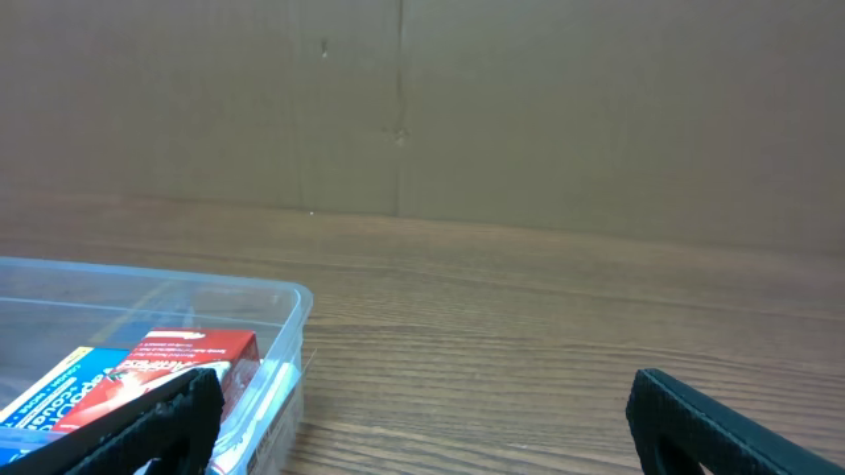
* **the container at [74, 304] horizontal side vs hand:** Left.
* **forward reach from fingertips to the container:** 19 centimeters.
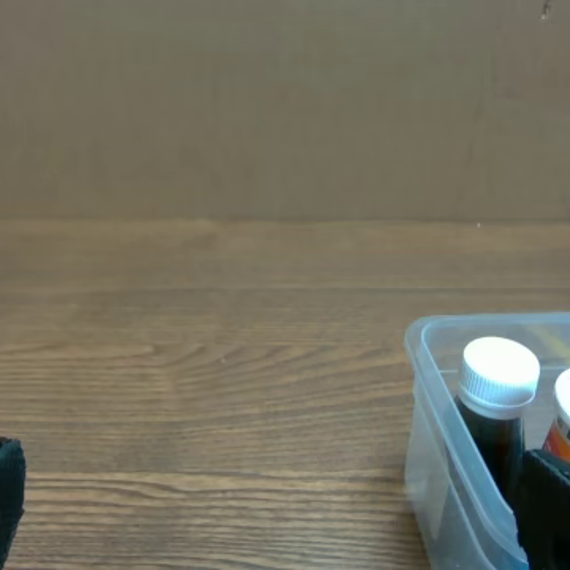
* **the white ribbed cap at [499, 361] horizontal side vs hand:** Right.
* **forward reach from fingertips to the white ribbed cap at [499, 361]:** 10 centimeters.
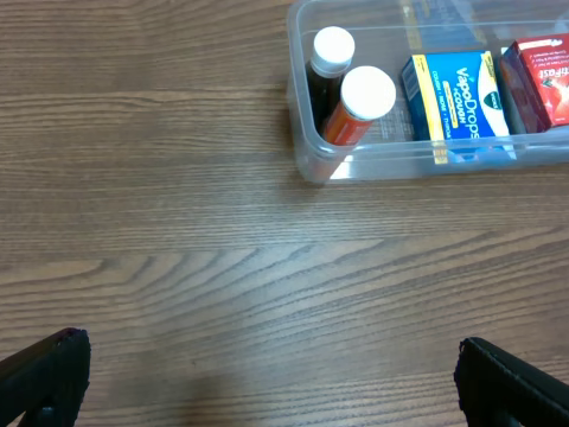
* **the white ribbed cap at [334, 42] horizontal side vs hand:** Right.
* **forward reach from fingertips to the container at [401, 29]:** 30 centimeters.
